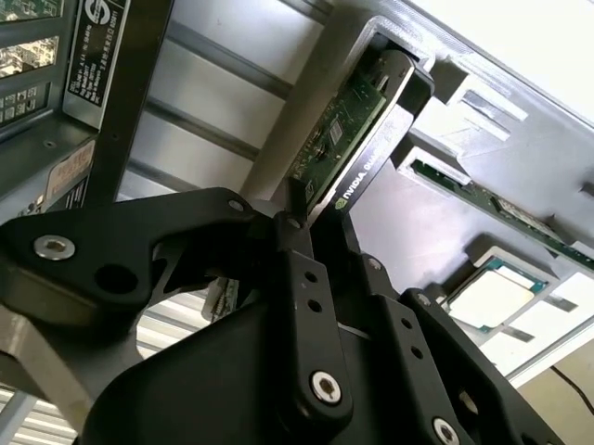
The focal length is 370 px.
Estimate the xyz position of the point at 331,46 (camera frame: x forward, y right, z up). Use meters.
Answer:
(0.168, 0.016, 0.081)

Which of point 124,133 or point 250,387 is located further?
point 124,133

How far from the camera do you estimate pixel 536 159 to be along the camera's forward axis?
0.197 meters

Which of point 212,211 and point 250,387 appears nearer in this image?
point 250,387

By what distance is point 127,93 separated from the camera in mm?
171

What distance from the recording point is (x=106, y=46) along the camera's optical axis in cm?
15.9

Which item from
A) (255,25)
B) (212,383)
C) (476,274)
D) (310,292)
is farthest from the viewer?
(476,274)

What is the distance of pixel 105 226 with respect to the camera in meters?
0.076

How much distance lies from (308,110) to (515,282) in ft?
0.548

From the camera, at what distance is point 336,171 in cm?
12.4

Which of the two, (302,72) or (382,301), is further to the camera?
(302,72)

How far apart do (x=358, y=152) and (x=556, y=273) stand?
198 millimetres

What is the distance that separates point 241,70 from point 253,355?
15.1 cm

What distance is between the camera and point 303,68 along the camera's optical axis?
180mm

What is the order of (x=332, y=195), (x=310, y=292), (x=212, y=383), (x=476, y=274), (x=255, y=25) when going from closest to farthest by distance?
(x=212, y=383) < (x=310, y=292) < (x=332, y=195) < (x=255, y=25) < (x=476, y=274)

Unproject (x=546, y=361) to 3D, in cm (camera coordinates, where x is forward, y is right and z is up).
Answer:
(29.9, 20.6, -11.5)

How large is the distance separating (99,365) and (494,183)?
20.8 cm

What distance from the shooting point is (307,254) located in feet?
0.336

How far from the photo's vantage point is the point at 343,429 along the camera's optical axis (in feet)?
0.200

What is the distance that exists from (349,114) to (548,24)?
114 mm

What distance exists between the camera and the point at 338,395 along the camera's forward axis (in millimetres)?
62

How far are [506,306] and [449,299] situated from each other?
0.122ft

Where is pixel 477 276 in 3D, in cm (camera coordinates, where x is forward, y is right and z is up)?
(22.5, 11.2, -3.4)
